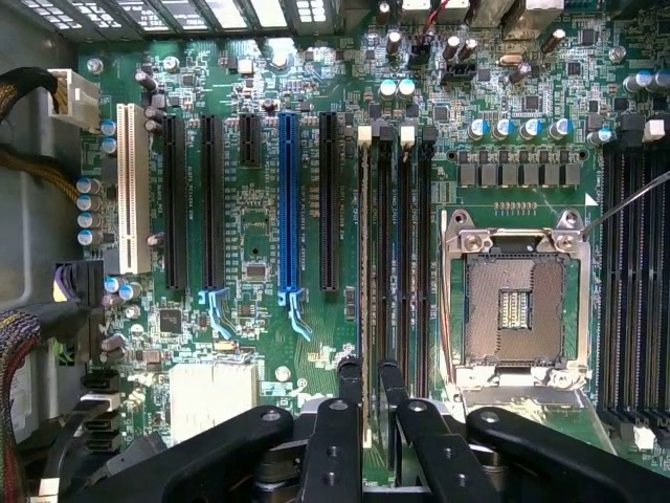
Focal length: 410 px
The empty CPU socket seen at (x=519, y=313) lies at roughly 21.1 centimeters from the camera.
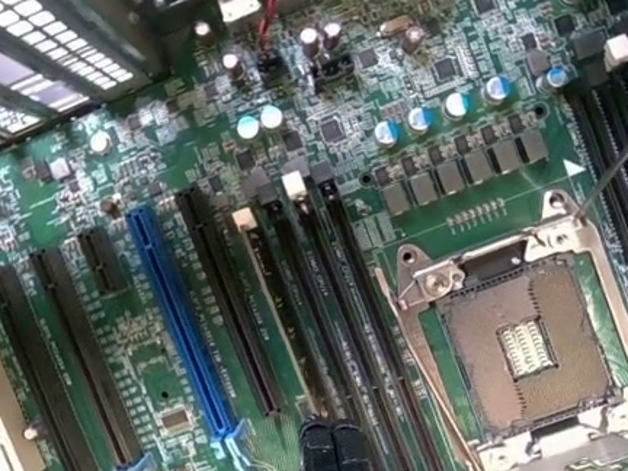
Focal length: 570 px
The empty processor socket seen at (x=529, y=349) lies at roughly 21.3 centimeters from the camera.
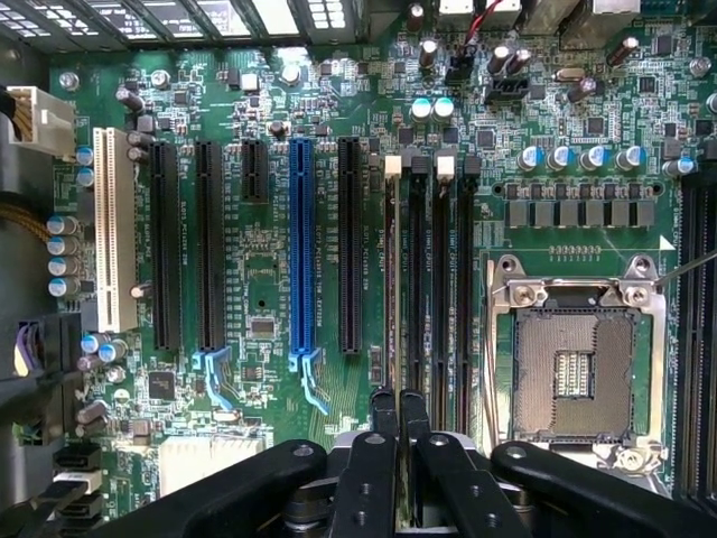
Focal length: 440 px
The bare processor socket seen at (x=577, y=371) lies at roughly 18.8 centimeters from the camera.
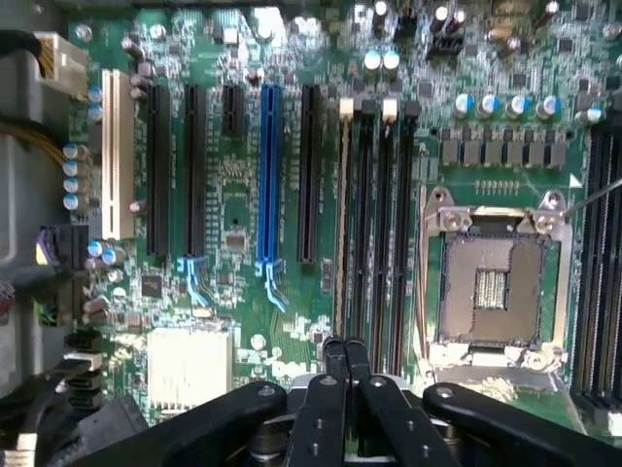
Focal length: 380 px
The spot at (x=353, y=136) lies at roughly 19.5 centimeters from the camera.
